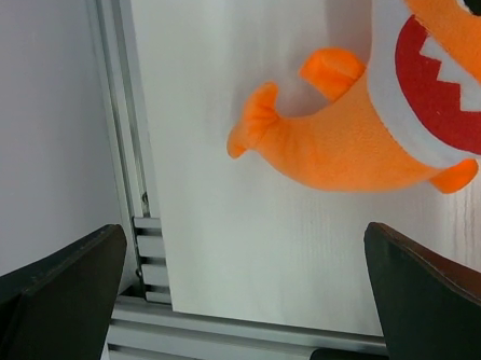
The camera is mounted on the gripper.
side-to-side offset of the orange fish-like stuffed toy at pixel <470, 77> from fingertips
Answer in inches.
Best guess: 3.8 inches right.
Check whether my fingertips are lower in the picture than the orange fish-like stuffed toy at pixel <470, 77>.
Yes.
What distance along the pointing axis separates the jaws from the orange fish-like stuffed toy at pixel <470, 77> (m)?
Still 0.068 meters.
